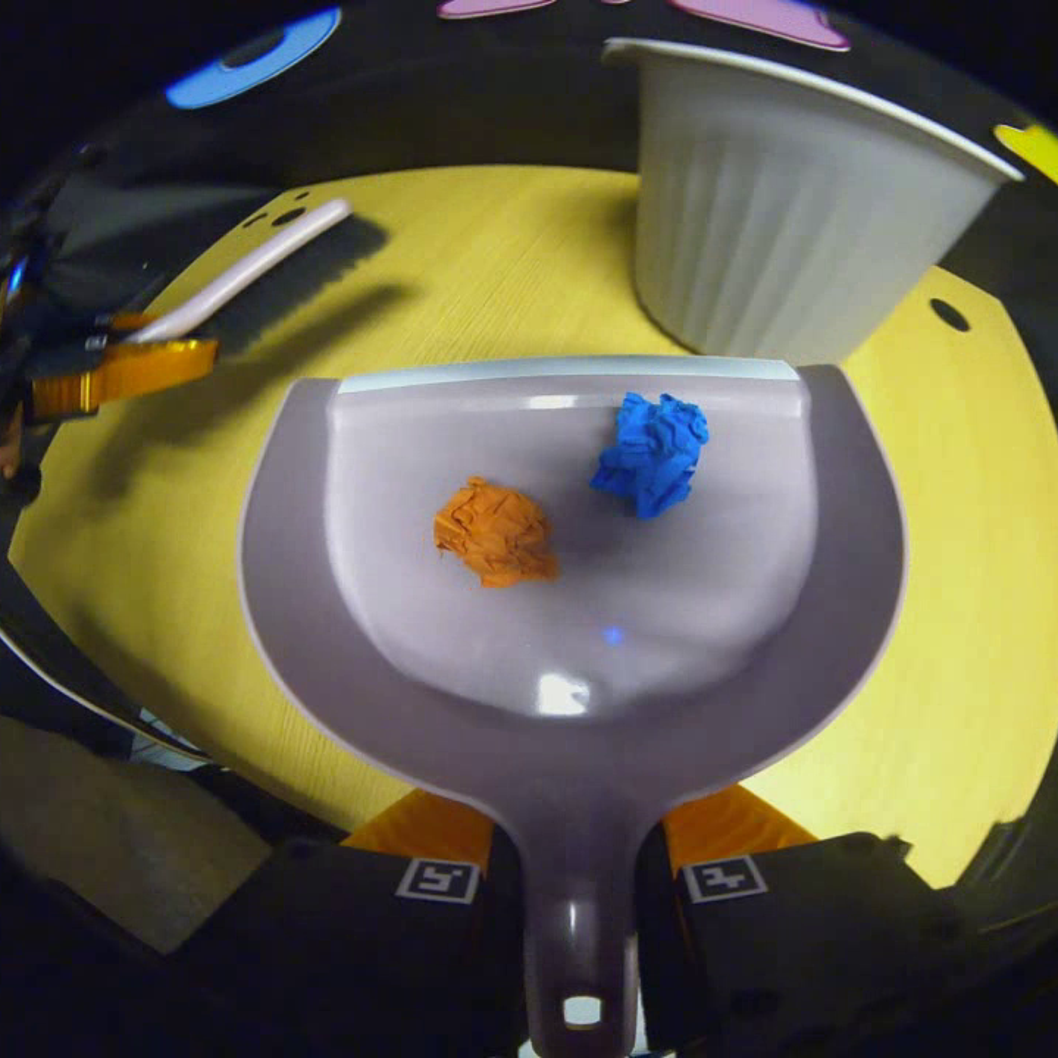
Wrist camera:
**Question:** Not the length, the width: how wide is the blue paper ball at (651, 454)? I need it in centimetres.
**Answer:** 3 cm

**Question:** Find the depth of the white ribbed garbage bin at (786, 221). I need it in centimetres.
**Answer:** 13 cm

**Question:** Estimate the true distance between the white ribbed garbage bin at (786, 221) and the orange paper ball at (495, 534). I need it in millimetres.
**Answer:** 187 mm

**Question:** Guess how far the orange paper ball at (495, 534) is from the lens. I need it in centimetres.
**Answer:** 15 cm

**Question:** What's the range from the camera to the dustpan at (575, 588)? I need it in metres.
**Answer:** 0.15 m

